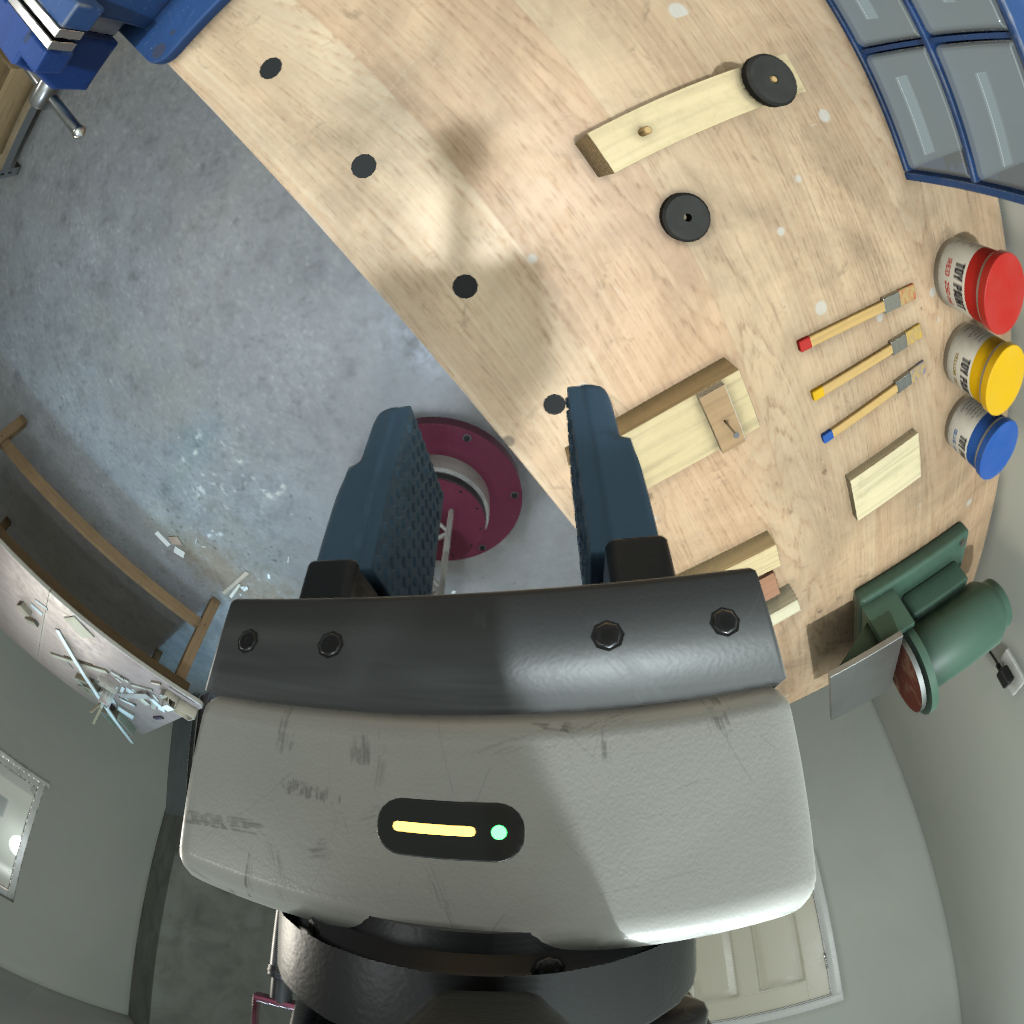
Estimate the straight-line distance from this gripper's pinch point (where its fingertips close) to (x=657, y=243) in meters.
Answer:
0.26

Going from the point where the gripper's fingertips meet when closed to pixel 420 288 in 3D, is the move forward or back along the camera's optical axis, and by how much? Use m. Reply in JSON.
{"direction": "forward", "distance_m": 0.170}

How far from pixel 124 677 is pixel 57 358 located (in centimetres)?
137.3

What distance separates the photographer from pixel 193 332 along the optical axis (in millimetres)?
1087

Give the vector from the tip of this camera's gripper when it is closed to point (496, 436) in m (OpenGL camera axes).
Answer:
(-0.043, 0.212, -1.242)

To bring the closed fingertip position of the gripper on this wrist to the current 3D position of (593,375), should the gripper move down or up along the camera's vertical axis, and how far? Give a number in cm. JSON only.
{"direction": "up", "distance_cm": 9.0}

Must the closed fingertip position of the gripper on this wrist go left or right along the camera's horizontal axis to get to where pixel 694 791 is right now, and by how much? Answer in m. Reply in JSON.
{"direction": "right", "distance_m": 0.027}

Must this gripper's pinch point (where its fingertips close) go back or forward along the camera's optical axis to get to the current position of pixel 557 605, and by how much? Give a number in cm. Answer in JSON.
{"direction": "back", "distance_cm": 6.4}

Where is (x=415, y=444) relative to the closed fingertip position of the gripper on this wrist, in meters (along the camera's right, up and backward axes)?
(-0.022, -0.001, 0.011)

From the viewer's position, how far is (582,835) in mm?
44

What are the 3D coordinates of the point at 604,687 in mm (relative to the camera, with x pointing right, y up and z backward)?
(13, -24, -57)

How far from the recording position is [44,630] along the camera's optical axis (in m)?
1.24

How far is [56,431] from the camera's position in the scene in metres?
1.23

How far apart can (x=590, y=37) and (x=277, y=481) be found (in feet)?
5.12

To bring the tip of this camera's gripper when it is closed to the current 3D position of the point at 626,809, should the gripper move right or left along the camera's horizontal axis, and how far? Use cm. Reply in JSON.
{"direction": "right", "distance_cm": 1.8}

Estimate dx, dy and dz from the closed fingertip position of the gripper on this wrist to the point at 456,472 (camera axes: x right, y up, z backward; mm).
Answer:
(-158, 96, -1182)

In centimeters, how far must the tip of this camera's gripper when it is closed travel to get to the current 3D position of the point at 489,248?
22.7

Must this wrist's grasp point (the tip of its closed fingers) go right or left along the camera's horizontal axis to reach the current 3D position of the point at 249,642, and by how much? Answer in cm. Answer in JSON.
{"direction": "left", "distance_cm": 4.2}

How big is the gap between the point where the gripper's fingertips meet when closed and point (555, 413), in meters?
0.25

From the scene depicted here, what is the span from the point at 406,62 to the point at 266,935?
399.5cm
